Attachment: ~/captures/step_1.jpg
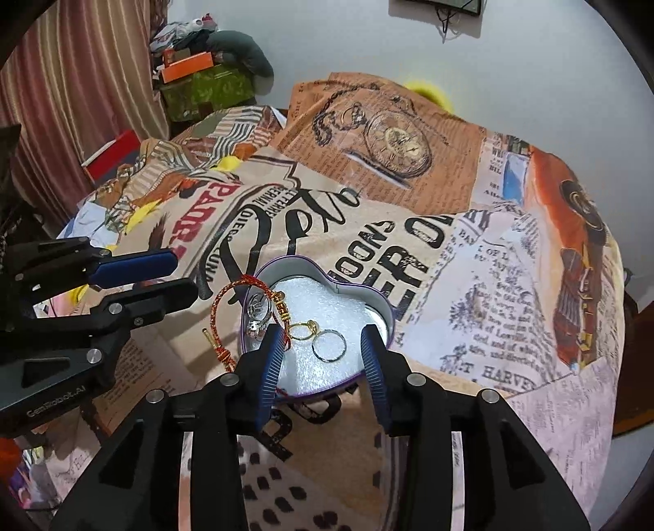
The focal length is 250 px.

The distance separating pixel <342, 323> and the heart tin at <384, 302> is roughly 31 millimeters.
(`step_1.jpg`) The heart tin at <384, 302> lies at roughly 156 millimeters from the camera.
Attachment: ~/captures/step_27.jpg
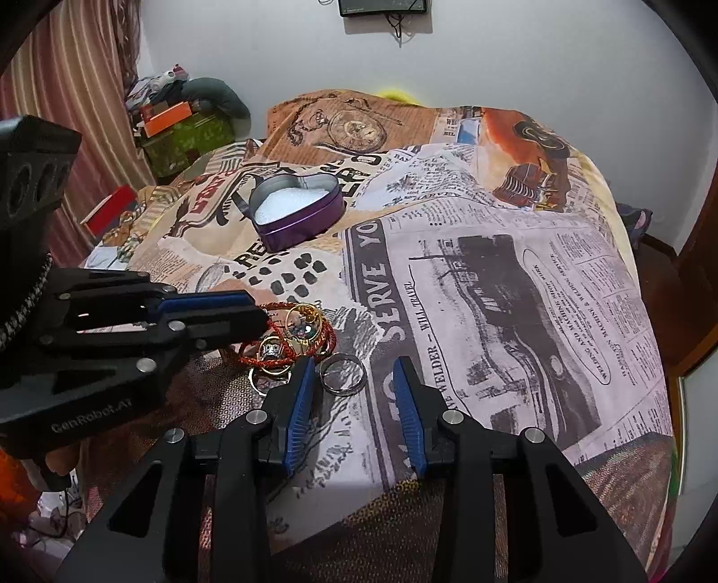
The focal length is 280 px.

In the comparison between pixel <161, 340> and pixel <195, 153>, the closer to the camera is pixel <161, 340>.
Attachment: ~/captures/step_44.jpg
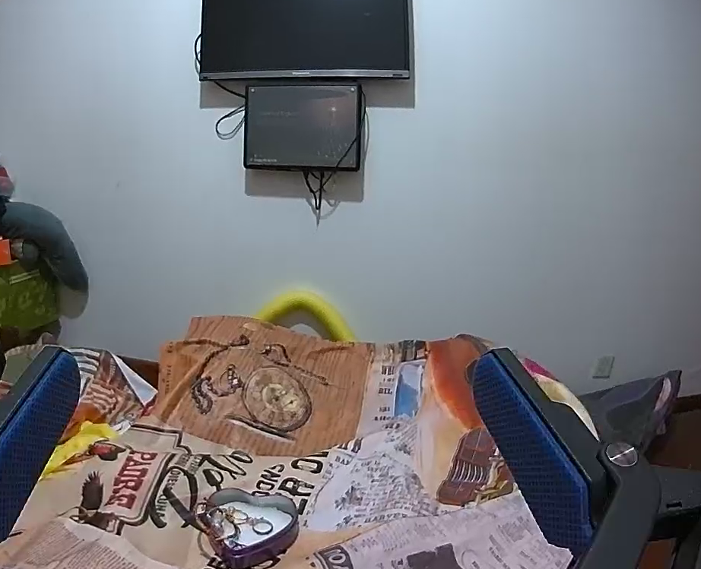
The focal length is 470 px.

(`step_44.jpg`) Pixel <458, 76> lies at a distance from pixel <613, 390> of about 1282 millimeters.
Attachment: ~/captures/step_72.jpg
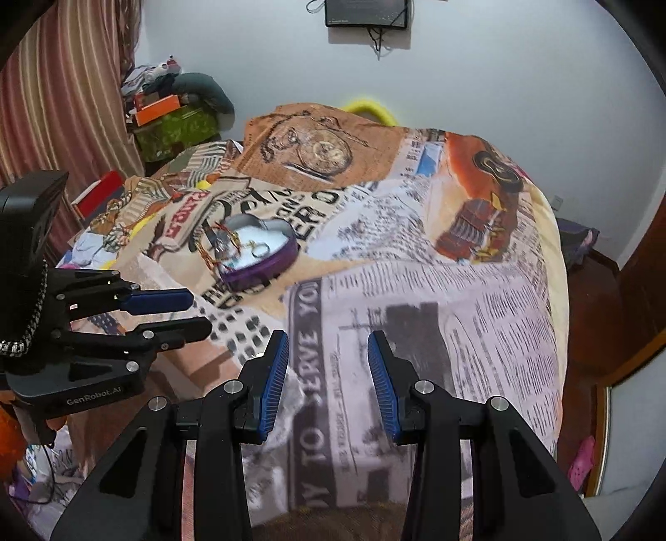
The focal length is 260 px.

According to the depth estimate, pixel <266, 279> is 288 millimeters from the camera.
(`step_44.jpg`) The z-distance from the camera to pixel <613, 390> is 1561 millimeters.
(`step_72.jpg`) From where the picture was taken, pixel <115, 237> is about 611 millimeters away.
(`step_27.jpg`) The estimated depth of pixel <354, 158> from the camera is 350 millimeters.
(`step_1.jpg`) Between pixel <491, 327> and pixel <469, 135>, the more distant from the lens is pixel <469, 135>.
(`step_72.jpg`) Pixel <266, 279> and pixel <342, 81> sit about 1297 millimeters from each other.
